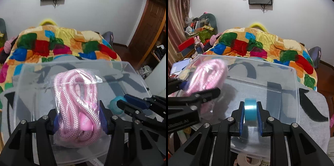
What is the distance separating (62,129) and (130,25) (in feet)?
7.88

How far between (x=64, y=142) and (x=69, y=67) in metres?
0.13

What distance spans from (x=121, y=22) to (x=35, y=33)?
1.91m

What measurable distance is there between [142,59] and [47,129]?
150.3 cm

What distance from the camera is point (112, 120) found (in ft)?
0.24

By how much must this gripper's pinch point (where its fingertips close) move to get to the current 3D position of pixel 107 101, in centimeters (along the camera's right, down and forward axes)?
(6.7, 1.2, 5.8)

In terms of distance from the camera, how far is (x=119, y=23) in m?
1.32

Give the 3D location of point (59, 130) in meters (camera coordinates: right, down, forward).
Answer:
(-0.030, 0.061, 0.083)

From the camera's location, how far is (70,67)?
5.81 inches

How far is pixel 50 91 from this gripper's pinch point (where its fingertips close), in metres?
0.08

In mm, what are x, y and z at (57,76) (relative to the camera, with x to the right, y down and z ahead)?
(-37, -9, 109)

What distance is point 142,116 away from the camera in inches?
3.12

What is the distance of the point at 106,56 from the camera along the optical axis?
52.8 centimetres

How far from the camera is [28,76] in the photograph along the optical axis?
0.410ft

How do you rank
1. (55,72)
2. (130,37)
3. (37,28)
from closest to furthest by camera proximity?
(55,72), (37,28), (130,37)

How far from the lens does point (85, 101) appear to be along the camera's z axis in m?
0.10

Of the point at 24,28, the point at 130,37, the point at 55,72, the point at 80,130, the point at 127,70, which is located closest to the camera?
the point at 80,130

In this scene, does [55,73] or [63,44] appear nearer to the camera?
[55,73]

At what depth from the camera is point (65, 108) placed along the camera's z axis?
0.09 meters

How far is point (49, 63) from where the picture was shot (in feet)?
0.42

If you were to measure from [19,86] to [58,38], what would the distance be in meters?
0.60

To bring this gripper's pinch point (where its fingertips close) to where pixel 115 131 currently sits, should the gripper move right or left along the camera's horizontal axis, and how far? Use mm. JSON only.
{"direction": "right", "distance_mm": 34}

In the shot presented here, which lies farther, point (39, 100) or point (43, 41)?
point (43, 41)

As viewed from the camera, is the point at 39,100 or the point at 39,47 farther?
the point at 39,47

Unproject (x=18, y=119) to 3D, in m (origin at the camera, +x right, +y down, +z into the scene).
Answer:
(-0.083, 0.048, 0.068)

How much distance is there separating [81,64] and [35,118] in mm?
144

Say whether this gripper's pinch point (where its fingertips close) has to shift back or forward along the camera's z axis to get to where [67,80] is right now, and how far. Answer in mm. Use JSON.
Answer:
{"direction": "back", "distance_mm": 22}
